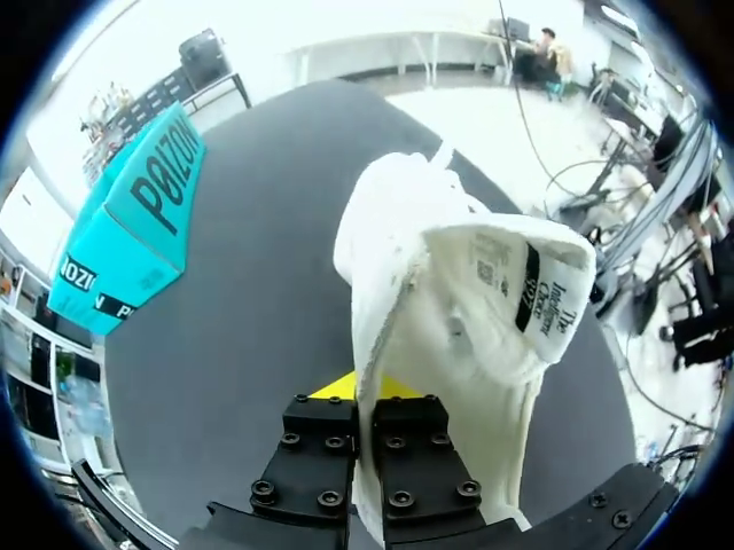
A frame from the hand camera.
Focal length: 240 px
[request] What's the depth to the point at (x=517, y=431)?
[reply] 113 mm
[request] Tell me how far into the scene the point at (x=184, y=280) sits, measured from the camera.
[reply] 257 mm
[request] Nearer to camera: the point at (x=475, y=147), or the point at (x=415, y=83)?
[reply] the point at (x=475, y=147)
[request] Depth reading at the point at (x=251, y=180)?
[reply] 321 mm
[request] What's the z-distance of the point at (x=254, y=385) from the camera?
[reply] 194 mm
